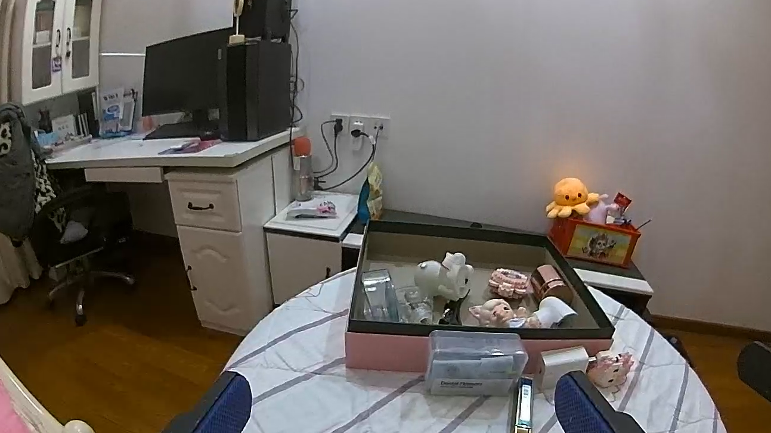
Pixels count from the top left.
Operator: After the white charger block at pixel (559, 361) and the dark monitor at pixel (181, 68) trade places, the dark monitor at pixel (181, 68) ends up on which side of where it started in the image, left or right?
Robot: right
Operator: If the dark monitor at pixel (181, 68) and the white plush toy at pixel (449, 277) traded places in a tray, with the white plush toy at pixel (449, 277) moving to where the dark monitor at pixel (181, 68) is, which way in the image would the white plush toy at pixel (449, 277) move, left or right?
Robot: left
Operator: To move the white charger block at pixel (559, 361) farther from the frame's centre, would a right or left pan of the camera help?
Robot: left
